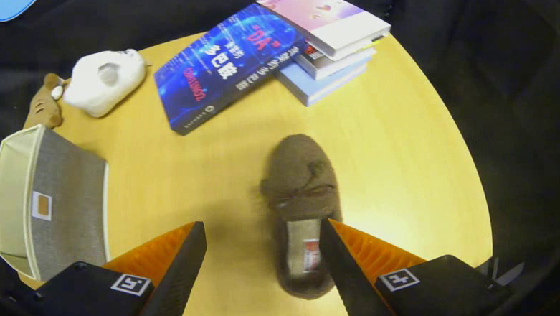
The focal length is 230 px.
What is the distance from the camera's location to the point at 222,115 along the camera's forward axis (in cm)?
39.2

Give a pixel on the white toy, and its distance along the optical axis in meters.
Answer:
[107, 81], 0.342 meters

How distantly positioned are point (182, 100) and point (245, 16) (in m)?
0.23

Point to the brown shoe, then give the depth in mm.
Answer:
(300, 214), 238 mm

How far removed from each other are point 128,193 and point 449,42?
103.1 cm

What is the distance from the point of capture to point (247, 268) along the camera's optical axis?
0.29m

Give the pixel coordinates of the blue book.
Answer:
(221, 67)

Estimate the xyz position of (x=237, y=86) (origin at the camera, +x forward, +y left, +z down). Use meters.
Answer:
(0.350, 0.066, -0.128)

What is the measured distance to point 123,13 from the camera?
41.3 cm

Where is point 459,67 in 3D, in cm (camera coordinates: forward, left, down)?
(58.4, -64.0, -33.4)

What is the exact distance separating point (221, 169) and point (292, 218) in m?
0.16

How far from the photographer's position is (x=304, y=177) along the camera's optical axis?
261 millimetres

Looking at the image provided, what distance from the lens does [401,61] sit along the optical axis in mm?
412

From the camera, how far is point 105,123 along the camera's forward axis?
0.41 metres

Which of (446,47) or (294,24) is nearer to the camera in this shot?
(294,24)

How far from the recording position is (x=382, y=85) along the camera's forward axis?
39.1 cm

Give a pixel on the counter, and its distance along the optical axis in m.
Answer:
[408, 153], 0.339 m

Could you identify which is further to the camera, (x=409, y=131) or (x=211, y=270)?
(x=409, y=131)

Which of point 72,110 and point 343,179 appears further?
point 72,110

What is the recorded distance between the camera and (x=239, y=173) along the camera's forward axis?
0.35 m

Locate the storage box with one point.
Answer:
[64,210]

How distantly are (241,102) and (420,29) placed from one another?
2.531 ft
